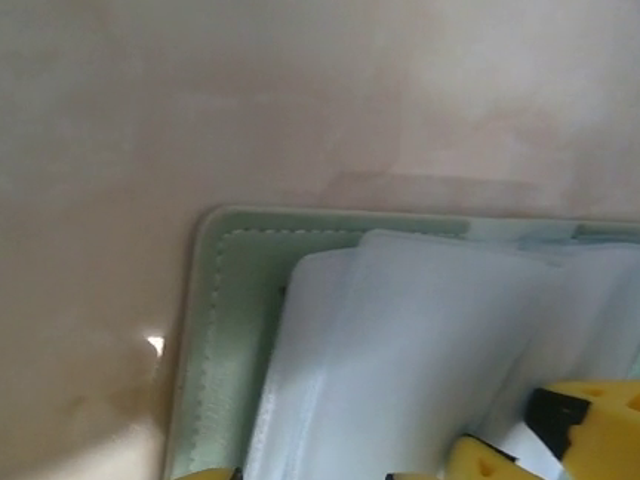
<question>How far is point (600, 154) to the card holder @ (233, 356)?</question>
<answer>10.3 cm</answer>
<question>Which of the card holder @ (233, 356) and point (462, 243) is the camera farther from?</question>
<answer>point (462, 243)</answer>
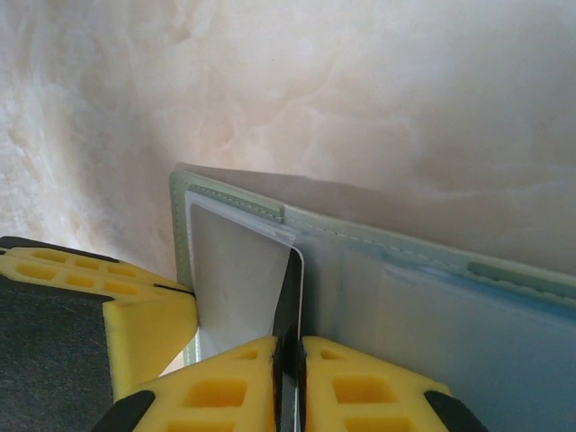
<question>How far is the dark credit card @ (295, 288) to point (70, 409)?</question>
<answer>7.3 cm</answer>
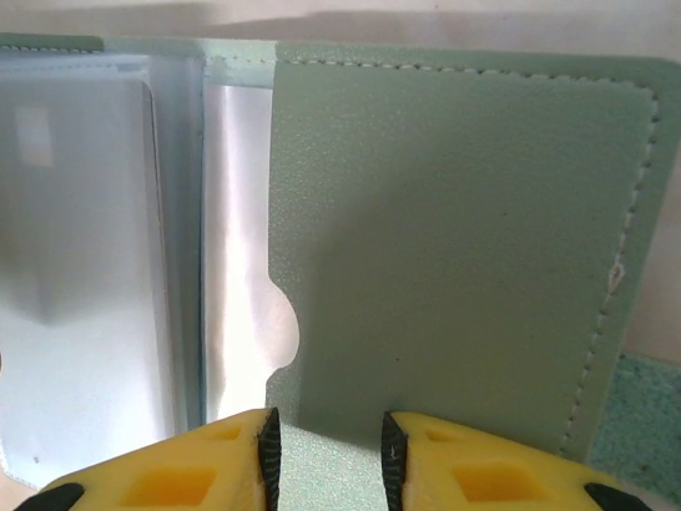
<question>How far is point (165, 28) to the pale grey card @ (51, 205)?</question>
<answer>4.1 cm</answer>
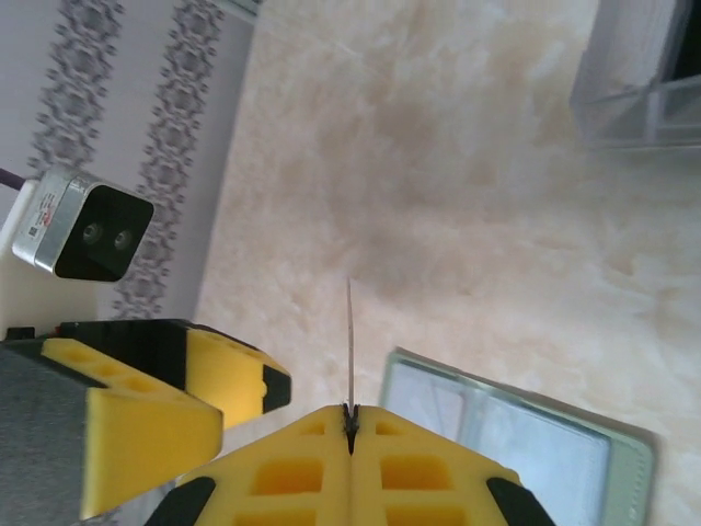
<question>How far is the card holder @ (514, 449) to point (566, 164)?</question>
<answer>14.5 cm</answer>
